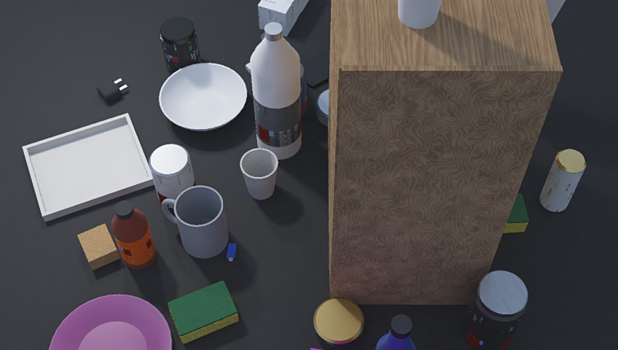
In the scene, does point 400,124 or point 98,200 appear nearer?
point 400,124

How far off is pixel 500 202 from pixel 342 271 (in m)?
0.297

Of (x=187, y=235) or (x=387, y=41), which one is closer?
(x=387, y=41)

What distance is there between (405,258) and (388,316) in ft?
0.537

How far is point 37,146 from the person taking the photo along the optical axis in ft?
5.200

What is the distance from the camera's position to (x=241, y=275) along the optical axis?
1433 mm

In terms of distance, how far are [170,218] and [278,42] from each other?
0.376 metres

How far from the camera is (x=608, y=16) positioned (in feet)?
5.944

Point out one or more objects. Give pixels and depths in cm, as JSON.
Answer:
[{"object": "plug", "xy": [231, 251], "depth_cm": 145.4}, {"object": "sponge", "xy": [203, 311], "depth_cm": 135.2}]

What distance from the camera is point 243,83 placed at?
5.373ft

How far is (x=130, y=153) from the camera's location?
1587mm

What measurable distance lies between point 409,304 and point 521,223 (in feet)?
0.843

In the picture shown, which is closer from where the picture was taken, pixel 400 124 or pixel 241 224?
pixel 400 124

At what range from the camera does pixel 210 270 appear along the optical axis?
1439 mm

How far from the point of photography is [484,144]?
1.027 meters

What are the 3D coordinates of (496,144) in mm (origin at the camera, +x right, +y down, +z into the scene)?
(240, -39, 1028)

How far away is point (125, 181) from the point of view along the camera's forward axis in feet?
5.078

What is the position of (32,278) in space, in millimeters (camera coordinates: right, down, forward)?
(-492, 183, 1431)
